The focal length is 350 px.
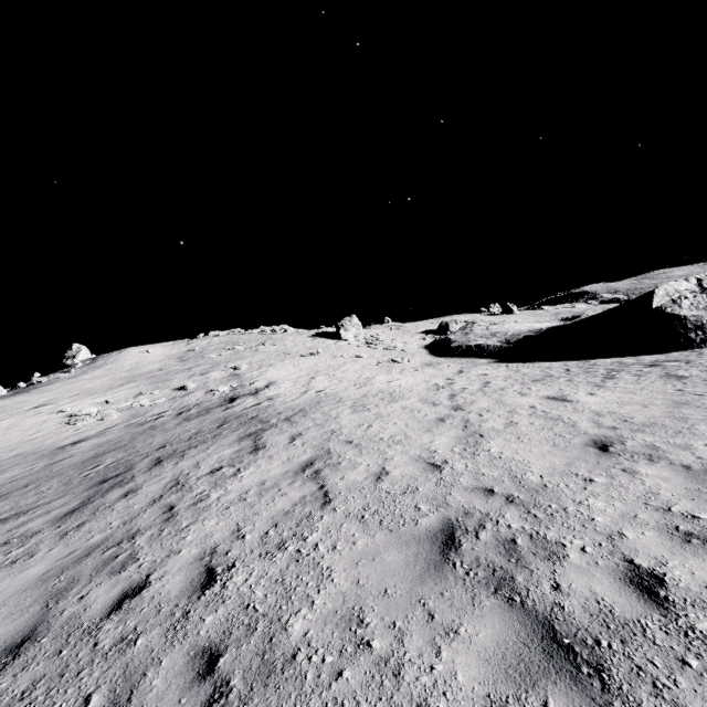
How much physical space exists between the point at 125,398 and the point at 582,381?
1019 inches

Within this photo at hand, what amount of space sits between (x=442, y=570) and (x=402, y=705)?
148 centimetres

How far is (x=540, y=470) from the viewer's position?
19.5 feet

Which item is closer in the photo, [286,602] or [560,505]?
[286,602]

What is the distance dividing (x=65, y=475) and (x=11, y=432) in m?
11.7

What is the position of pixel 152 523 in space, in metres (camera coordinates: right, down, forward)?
(-3.63, 3.07, 6.41)

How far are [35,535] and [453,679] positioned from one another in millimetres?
8283

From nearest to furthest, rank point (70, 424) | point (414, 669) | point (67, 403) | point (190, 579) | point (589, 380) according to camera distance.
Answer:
1. point (414, 669)
2. point (190, 579)
3. point (589, 380)
4. point (70, 424)
5. point (67, 403)

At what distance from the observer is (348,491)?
6.33m

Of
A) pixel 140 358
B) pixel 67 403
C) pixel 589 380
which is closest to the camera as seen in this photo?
pixel 589 380

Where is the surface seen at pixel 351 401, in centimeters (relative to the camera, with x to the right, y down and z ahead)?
(-7, 201, 1477)

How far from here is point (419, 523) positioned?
16.3 feet

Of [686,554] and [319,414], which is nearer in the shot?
[686,554]

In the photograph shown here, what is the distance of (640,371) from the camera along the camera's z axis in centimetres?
1619

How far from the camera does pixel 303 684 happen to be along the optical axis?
2914mm

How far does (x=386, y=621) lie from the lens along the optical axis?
11.1ft

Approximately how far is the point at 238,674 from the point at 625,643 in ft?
10.5

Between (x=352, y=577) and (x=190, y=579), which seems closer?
(x=352, y=577)

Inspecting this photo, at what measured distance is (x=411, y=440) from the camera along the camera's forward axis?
28.1 ft

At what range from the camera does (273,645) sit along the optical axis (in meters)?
3.36

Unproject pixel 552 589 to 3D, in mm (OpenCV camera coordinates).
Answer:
(1903, 2250, 3373)

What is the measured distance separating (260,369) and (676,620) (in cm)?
2813

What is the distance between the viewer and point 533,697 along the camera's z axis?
2479mm
